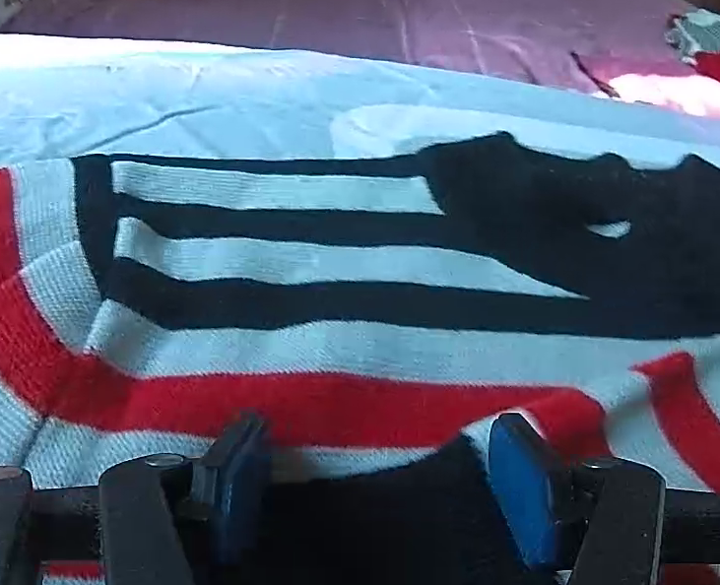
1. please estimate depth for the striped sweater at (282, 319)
187 mm
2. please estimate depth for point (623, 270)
229 mm
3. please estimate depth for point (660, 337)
205 mm
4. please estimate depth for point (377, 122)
283 mm
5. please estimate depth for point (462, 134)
284 mm
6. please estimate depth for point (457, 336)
192 mm
